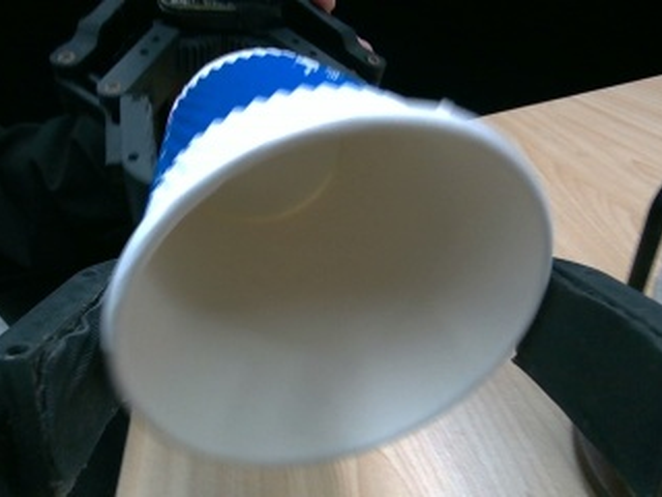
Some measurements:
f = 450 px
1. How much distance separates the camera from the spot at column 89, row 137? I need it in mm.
About 271 millimetres.
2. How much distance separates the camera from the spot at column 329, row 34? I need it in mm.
About 181 millimetres.
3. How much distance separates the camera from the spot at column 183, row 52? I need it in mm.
About 165 millimetres.
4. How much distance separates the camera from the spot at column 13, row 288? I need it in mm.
About 365 millimetres.
